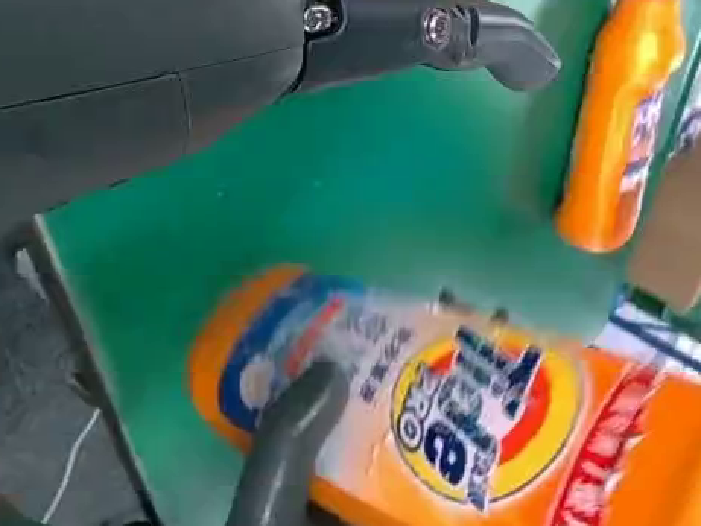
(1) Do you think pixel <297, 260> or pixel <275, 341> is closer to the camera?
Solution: pixel <275, 341>
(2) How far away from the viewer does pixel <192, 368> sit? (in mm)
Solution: 378 millimetres
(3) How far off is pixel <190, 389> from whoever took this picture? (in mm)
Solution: 388 millimetres
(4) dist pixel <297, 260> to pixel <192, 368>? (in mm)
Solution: 89 millimetres
